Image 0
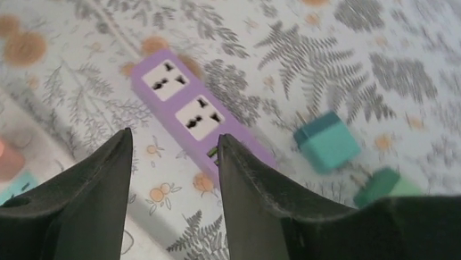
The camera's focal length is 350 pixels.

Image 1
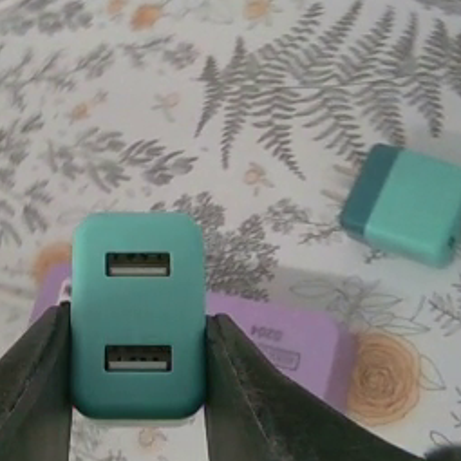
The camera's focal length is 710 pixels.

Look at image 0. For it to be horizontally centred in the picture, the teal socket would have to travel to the left.
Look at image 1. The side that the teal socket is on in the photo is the left.
